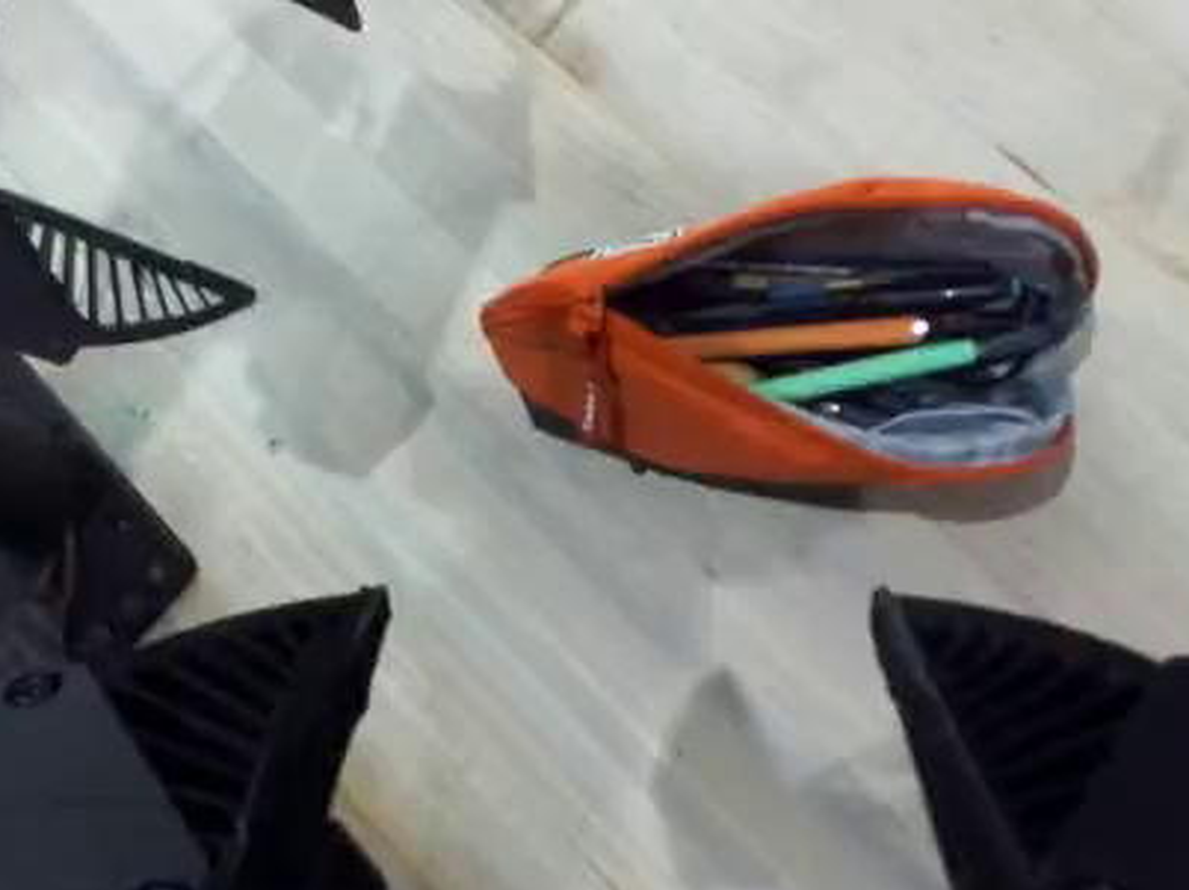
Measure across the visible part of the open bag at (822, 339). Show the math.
True size ≈ 23.5 cm
Opposite edges: (480, 323), (1085, 352)
Size in pixels = √((1085 − 480)² + (352 − 323)²) = 606 px
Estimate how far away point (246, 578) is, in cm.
51.4
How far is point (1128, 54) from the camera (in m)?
0.441
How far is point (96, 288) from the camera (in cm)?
34.8
